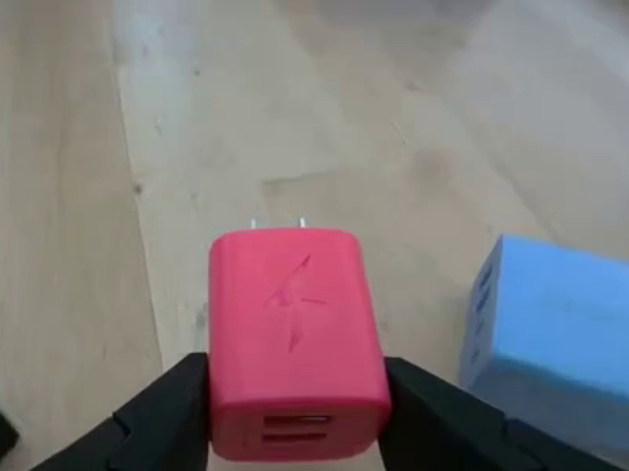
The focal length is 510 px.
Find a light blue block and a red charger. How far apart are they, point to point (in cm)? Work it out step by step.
Light blue block: at (593, 356), depth ≈ 11.5 cm
Red charger: at (297, 341), depth ≈ 8.6 cm
Difference in the image plane ≈ 7.1 cm
Depth difference = 11.5 − 8.6 = 2.9 cm
Straight-line distance = √(difference in the image plane² + depth difference²) = √(7.1² + 2.9²) = 7.7 cm
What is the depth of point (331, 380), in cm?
8.2
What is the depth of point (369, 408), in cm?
8.3
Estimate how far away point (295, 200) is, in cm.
18.7
